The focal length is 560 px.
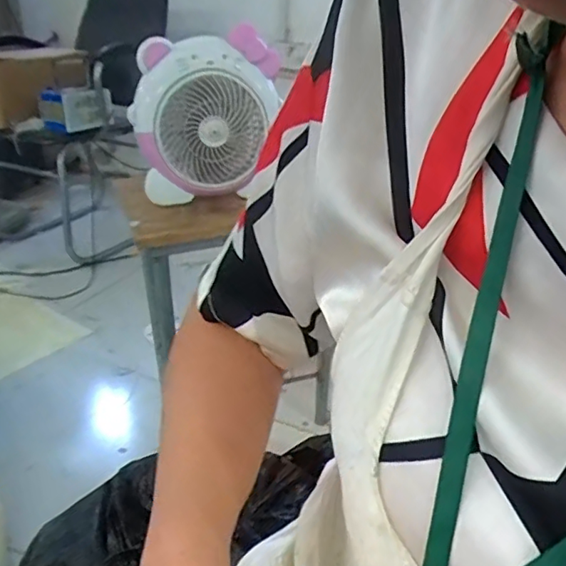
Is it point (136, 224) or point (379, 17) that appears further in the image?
point (136, 224)

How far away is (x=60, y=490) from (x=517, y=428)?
3.760 ft

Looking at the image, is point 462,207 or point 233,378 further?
point 233,378

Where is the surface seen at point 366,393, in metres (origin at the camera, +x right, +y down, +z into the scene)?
(0.037, 0.048, 0.246)

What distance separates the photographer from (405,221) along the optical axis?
9.36 inches

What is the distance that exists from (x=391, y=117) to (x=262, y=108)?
0.777 meters

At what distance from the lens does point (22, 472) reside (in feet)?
3.585

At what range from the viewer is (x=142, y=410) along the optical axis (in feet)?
4.419

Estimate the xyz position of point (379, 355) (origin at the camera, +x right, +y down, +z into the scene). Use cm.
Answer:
(4.1, 3.1, 23.9)

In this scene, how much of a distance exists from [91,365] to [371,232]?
54.38 inches

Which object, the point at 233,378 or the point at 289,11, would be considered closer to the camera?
the point at 233,378

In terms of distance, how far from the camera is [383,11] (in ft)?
0.792

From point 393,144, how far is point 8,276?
1.836m

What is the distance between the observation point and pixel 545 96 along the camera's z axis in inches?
7.21

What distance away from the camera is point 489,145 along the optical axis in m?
0.200

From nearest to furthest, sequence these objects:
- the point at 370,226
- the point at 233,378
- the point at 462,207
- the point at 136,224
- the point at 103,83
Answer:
the point at 462,207 → the point at 370,226 → the point at 233,378 → the point at 136,224 → the point at 103,83

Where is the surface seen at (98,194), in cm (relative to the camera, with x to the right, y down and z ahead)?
(-76.7, -36.5, 232.7)

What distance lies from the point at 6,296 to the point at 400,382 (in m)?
1.739

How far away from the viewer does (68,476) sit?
1.174m

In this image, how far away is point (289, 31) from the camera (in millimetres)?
2108

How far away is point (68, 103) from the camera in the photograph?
1.753 meters

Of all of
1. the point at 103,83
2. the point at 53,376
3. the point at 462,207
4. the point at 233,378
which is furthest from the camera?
the point at 103,83

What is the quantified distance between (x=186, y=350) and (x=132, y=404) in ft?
3.370
